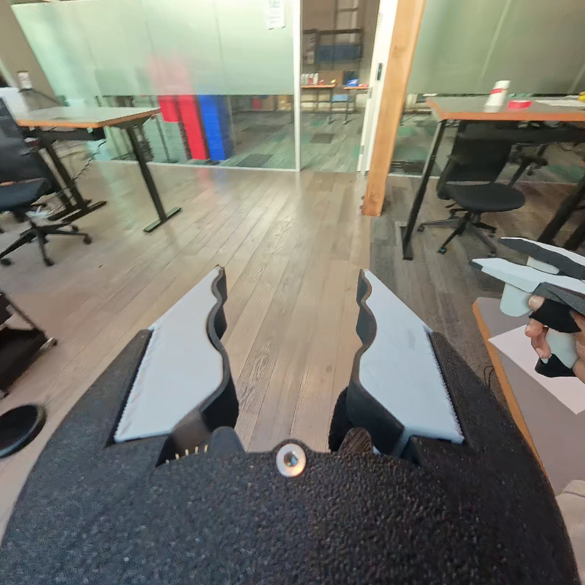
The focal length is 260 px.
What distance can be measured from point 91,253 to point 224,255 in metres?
1.22

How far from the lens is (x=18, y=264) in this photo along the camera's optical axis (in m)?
2.23

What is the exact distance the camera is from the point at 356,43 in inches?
132.40

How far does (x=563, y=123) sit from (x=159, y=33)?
4342 mm

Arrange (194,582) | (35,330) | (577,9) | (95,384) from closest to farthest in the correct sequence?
(194,582)
(95,384)
(35,330)
(577,9)

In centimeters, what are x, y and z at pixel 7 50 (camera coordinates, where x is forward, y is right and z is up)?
(387.0, -414.4, 351.3)

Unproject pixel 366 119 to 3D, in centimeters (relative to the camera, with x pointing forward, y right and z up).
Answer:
(336.9, 96.6, 224.7)

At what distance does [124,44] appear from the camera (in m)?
3.46

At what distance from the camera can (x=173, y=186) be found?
3577 millimetres

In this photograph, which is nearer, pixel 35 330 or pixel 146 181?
pixel 35 330

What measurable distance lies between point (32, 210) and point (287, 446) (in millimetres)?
4083

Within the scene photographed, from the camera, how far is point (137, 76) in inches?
144.82

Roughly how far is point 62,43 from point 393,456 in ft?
19.33

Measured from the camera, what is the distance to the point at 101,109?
2391 mm

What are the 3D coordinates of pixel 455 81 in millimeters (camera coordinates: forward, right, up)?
(2913, 1839, 2371)

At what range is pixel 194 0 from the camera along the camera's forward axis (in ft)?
9.93

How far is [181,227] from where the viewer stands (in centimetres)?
266.5

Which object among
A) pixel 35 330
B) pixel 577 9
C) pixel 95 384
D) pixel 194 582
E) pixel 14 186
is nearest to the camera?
pixel 194 582

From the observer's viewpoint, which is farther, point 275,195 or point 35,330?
point 275,195

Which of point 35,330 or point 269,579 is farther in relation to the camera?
point 35,330

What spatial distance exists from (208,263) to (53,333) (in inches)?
42.82

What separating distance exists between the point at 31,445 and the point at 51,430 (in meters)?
0.08

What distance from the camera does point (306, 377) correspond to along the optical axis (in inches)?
53.50
